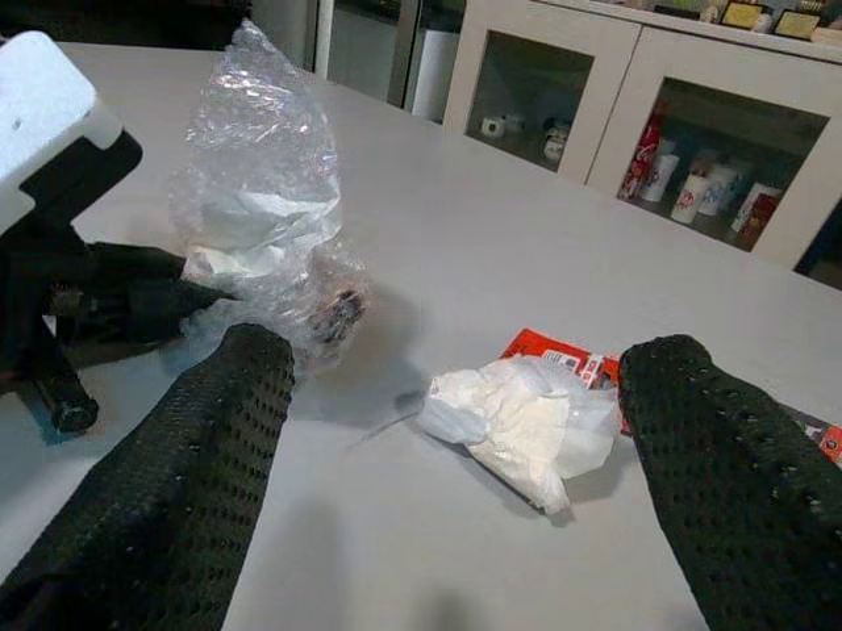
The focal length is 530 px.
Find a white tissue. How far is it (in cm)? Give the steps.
Pixel: (521, 413)
Opposite edges: (460, 371), (598, 466)
Apparent span = √((598 − 460)² + (466 − 371)²) = 168 px
Physical span ≈ 6.3 cm
Depth = focal length × physical span ÷ apparent span = 530 × 6.3 ÷ 168 = 19.9 cm
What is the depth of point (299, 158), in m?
0.208
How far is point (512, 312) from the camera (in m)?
0.314
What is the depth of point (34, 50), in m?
0.147
